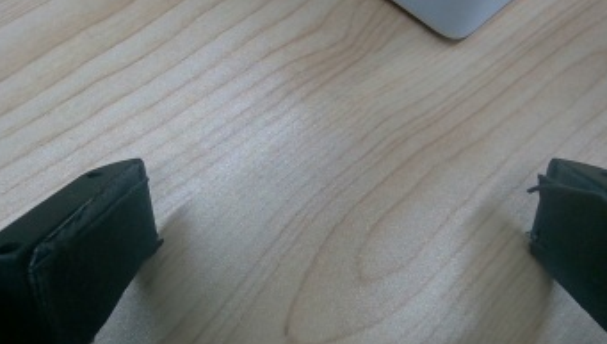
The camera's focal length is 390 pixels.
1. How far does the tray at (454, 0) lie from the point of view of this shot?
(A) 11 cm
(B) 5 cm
A
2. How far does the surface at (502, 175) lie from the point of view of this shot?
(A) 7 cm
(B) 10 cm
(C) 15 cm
B
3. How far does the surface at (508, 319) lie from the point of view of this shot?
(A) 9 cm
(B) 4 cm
A
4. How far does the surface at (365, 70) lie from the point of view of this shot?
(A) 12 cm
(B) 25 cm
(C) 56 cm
A
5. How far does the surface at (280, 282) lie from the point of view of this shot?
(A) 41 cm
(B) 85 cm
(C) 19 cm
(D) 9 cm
D
